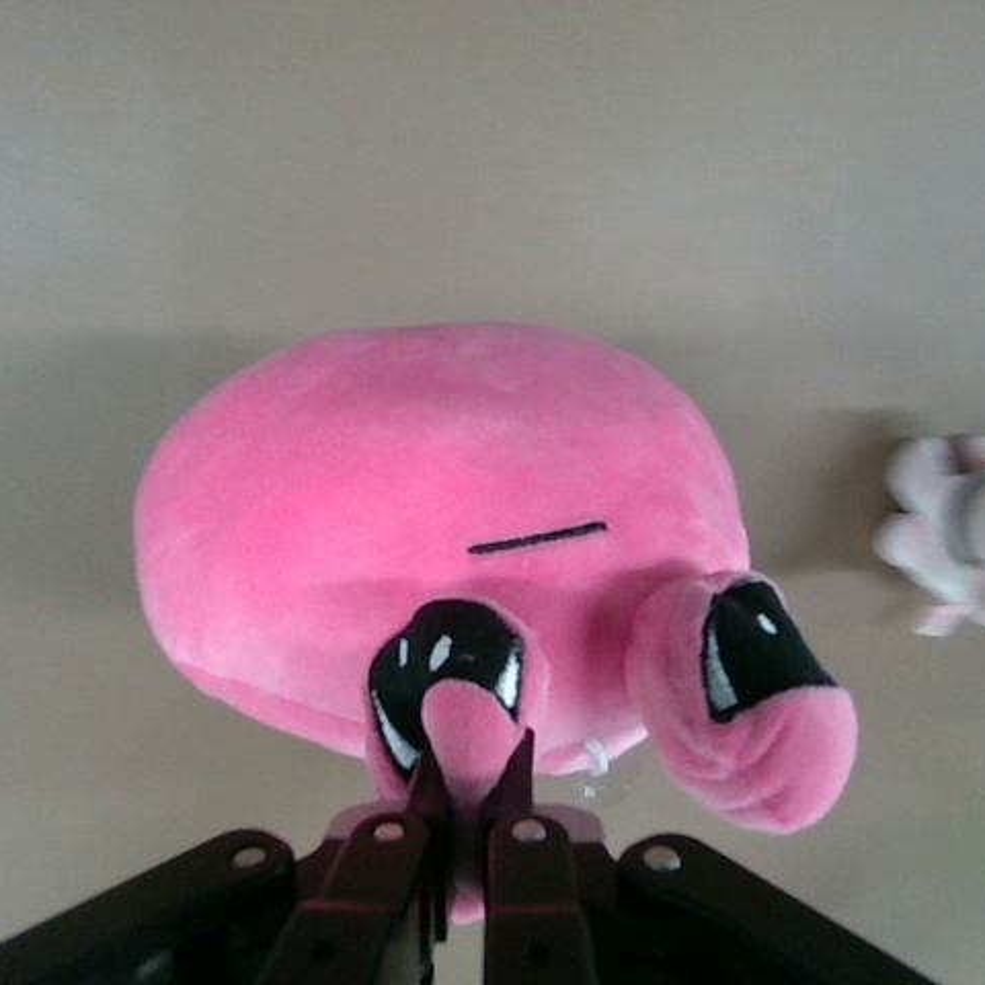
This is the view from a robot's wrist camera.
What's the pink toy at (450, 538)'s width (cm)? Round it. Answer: The pink toy at (450, 538): about 15 centimeters.
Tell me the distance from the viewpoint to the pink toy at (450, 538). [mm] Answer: Around 187 millimeters.
